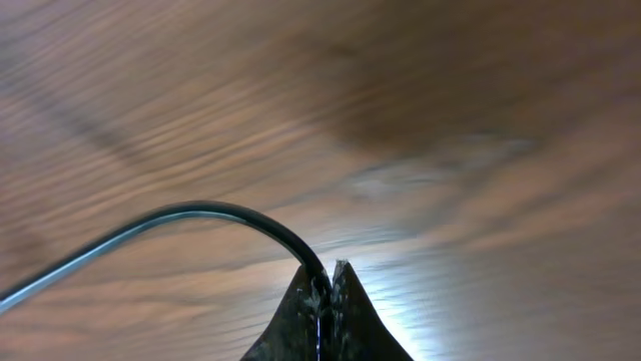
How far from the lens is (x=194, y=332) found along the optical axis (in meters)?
0.198

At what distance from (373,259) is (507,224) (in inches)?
2.60

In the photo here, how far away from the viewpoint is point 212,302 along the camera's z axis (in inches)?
7.61

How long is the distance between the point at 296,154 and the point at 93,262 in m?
0.157

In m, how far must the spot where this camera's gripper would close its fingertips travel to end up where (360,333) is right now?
0.036

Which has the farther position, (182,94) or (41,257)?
(41,257)

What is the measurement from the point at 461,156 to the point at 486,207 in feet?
0.087

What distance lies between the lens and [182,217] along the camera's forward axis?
193 mm

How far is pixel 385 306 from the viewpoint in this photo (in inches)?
6.67

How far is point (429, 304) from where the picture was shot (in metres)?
0.164

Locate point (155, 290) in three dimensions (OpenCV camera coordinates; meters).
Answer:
(-0.101, 0.070, 0.202)

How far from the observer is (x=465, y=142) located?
154mm

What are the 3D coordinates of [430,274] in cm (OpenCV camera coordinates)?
(5.7, 4.8, 16.3)

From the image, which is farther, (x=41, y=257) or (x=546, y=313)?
(x=41, y=257)

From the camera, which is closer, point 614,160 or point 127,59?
point 614,160

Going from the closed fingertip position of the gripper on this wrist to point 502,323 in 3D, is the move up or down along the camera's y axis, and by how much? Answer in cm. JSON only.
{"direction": "down", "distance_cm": 3.5}

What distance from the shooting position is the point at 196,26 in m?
0.180

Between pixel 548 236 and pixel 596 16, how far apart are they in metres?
0.097

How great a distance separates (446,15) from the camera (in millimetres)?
151

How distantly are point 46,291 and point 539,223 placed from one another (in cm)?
30.6

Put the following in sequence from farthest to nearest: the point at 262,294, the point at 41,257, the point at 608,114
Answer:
1. the point at 41,257
2. the point at 262,294
3. the point at 608,114

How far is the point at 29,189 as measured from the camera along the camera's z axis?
219 mm

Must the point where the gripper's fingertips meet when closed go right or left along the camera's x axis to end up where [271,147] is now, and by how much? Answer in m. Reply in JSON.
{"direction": "left", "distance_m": 0.024}

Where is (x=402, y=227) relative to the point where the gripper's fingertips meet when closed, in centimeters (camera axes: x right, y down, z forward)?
(4.3, -1.1, 6.9)

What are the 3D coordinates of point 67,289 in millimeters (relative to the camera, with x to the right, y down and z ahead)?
(-170, 75, 219)

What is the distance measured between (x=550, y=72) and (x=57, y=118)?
279mm

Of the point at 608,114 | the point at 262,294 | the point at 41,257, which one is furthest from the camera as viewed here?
the point at 41,257
